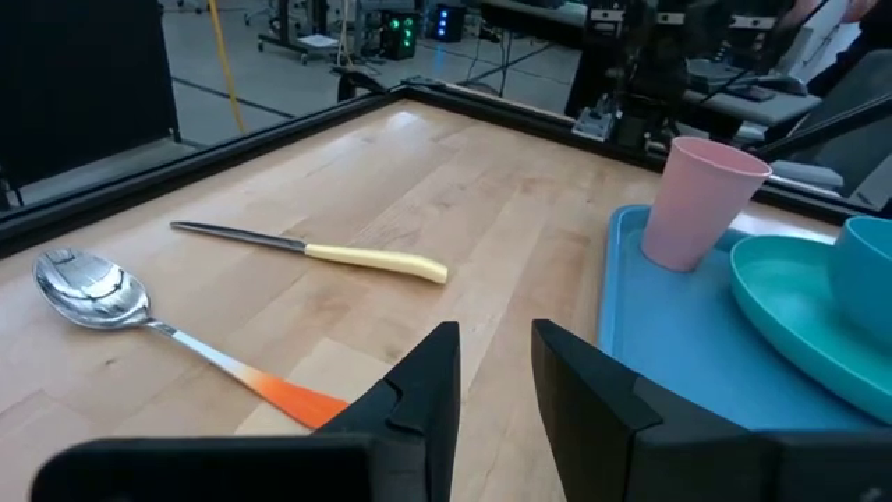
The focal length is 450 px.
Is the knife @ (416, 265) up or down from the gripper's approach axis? You'd move down.
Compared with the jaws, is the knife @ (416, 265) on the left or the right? Left.
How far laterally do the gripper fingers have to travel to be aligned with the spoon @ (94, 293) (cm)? It's 21.0 centimetres to the left.
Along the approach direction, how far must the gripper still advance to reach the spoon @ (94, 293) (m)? Roughly 0.130 metres ahead of the tips.
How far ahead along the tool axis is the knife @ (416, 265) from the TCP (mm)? Roughly 222 millimetres ahead of the tips.
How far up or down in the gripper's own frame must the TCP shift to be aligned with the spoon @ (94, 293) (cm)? The gripper should go 5.0 centimetres down.
